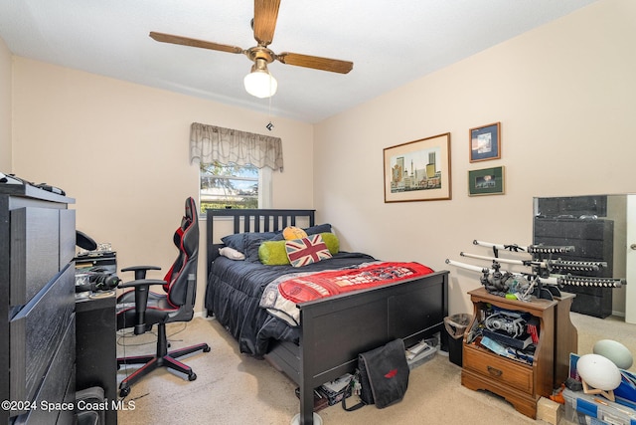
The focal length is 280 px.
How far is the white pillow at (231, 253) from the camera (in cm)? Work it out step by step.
Endpoints: (218, 248), (244, 259)
True span: about 31.2 cm
Span in the image = sqrt((244 - 218)^2 + (259 - 248)^2) = 28 px
Depth = focal length * true span / span in the image = 280 * 31.2 / 28 = 312.0 cm
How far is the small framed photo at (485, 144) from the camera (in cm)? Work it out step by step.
Endpoints: (485, 125), (485, 160)
True span: about 30.0 cm
Span in the image = 160 - 125 = 35 px
Depth = focal length * true span / span in the image = 280 * 30.0 / 35 = 240.0 cm
